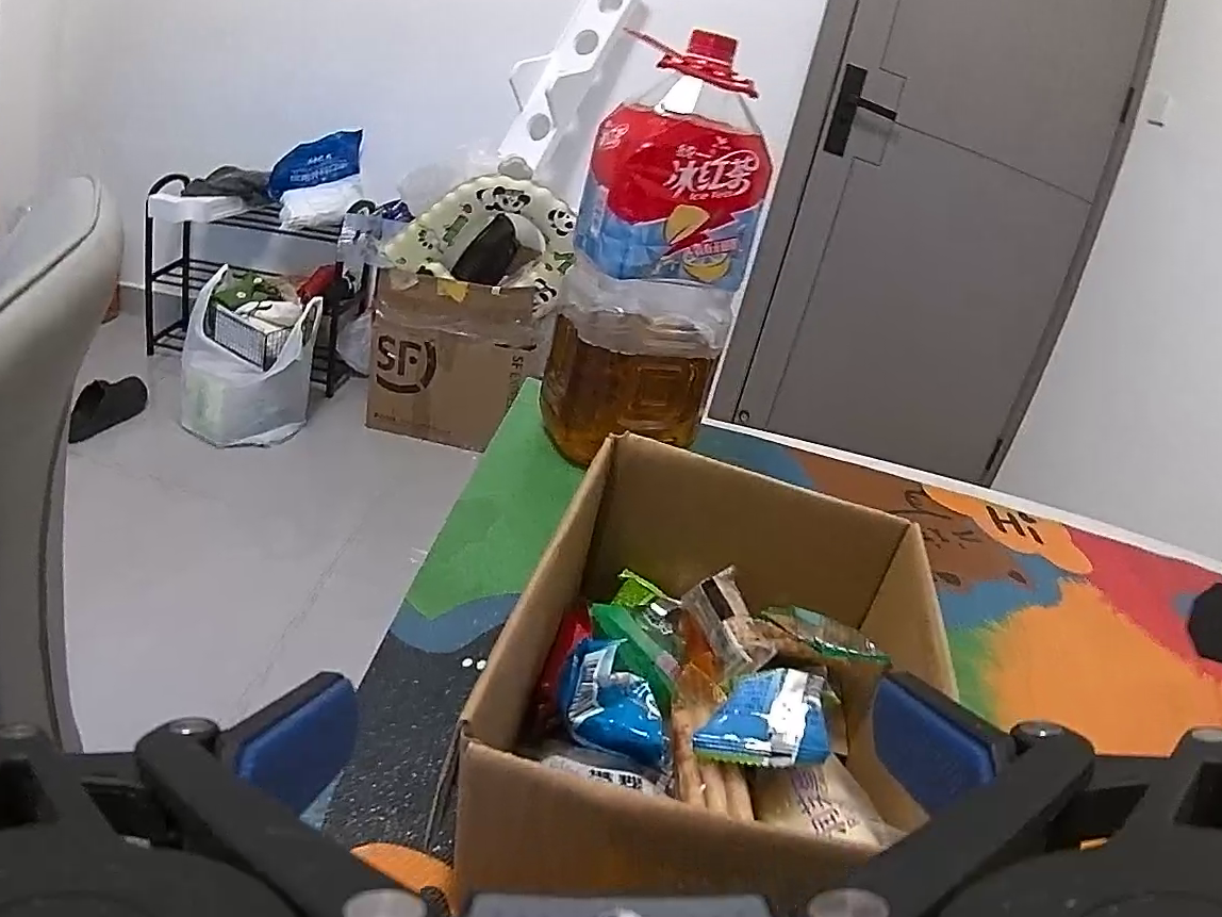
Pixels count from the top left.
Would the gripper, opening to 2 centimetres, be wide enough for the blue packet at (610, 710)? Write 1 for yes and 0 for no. 0
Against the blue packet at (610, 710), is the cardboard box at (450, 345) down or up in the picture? up
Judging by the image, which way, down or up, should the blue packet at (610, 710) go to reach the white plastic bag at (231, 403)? up
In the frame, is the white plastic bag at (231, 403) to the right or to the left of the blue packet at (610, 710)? left
